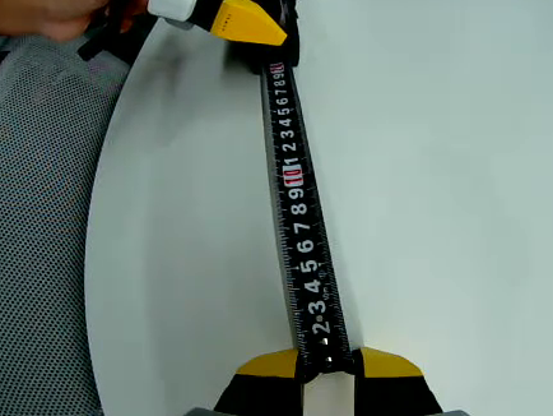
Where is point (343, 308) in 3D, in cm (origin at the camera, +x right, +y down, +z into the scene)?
(3.2, 5.1, 12.6)

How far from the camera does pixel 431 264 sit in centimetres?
12.2

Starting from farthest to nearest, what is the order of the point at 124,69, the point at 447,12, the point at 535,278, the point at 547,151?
the point at 124,69 → the point at 447,12 → the point at 547,151 → the point at 535,278

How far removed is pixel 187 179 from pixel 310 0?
0.22 m

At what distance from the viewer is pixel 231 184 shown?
0.541 feet

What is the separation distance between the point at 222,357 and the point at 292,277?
0.07 meters

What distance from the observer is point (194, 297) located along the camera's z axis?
5.77 inches

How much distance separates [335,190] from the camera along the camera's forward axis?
14.8cm

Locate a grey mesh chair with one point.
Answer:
(23, 274)

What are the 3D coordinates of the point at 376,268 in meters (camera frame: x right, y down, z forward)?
(0.050, 0.031, 0.128)

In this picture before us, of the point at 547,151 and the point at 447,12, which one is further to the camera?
the point at 447,12

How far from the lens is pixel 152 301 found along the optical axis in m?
0.15

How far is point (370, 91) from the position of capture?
0.545 ft

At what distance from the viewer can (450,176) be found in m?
0.13

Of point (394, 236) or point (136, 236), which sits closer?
point (394, 236)

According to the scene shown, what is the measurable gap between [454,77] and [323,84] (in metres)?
0.10

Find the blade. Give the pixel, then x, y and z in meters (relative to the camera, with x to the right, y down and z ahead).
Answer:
[296, 211], at (0.010, 0.002, 0.131)

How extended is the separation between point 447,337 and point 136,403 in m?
0.20

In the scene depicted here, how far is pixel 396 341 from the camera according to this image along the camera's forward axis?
114 millimetres
